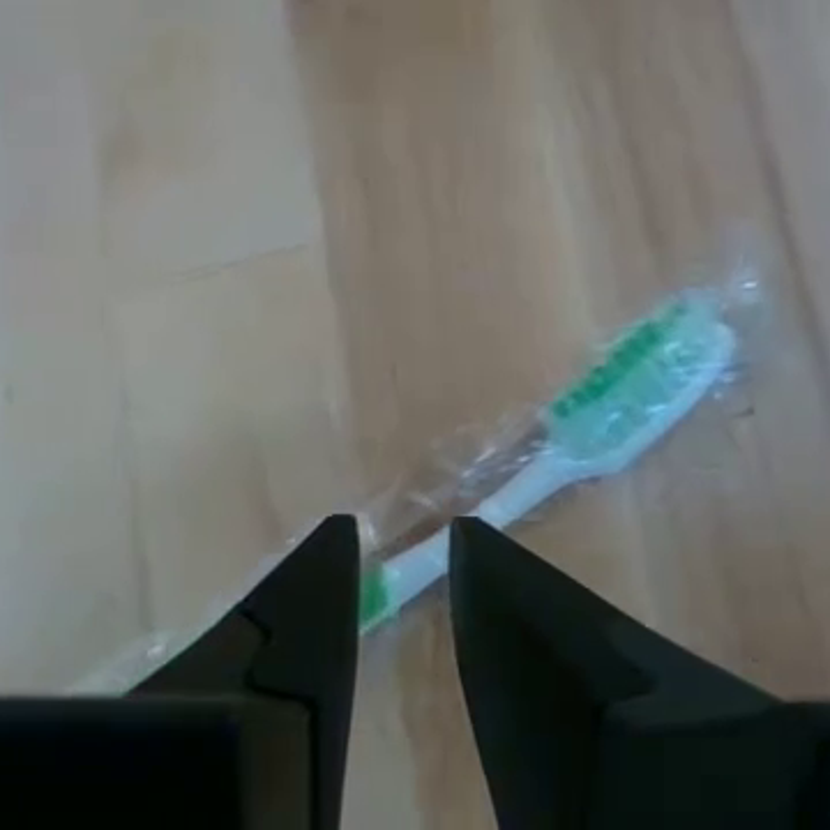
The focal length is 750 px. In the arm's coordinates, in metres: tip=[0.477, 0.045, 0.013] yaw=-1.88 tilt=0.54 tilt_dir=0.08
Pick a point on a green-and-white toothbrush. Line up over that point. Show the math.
Green-and-white toothbrush: pixel (607, 395)
Where the gripper would land: (419, 541)
Offset right in the picture ≈ 0.031 m
Offset up in the picture ≈ 0.024 m
Picture right, in the arm's axes = (cos(yaw), sin(yaw)) = (cos(-1.88), sin(-1.88)) = (-0.304, -0.953)
Picture up, in the arm's axes = (-sin(yaw), cos(yaw)) = (0.953, -0.304)
Move = offset right · picture right + offset up · picture up = 0.031 · (-0.304, -0.953) + 0.024 · (0.953, -0.304) = (0.013, -0.037) m
New position = tip + move = (0.477, 0.045) + (0.013, -0.037) = (0.490, 0.008) m
Distance to move = √(0.013² + (-0.037)²) = 0.039 m
Lined up before moving (within 0.02 m)? 0.039 ≥ 0.02, so no
